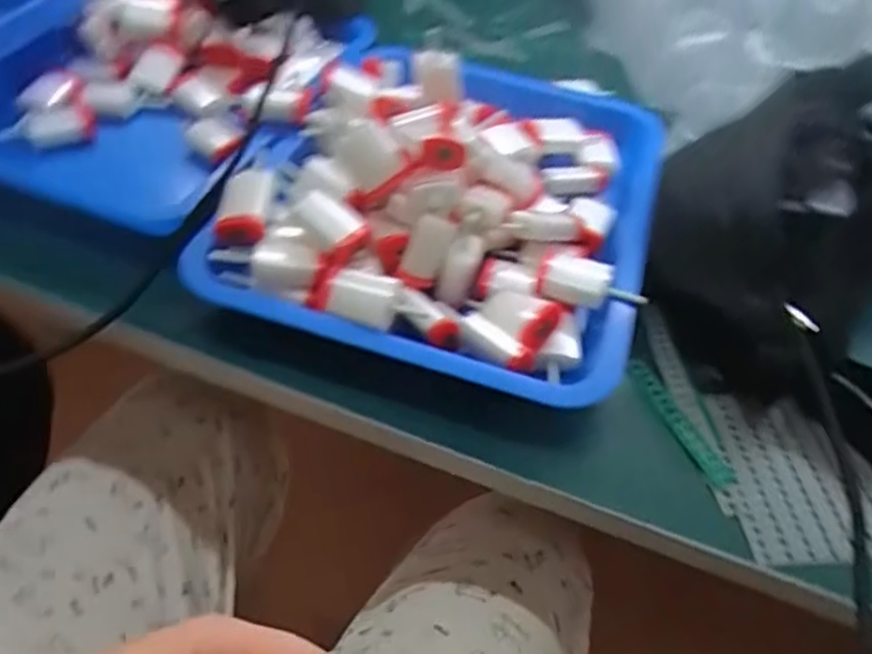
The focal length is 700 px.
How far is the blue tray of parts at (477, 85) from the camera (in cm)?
49.0
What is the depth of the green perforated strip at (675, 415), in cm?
40.5
